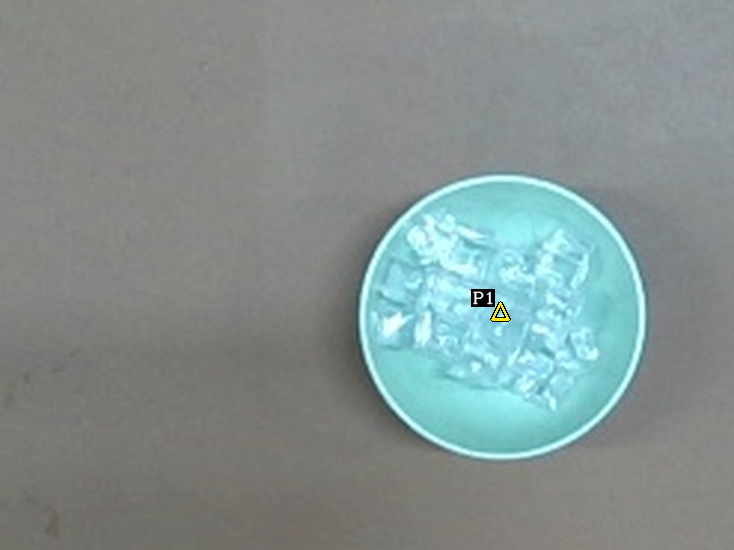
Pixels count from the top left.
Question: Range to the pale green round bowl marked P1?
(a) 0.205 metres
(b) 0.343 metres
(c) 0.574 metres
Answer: (c) 0.574 metres

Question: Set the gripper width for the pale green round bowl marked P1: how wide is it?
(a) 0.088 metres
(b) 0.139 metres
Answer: (b) 0.139 metres

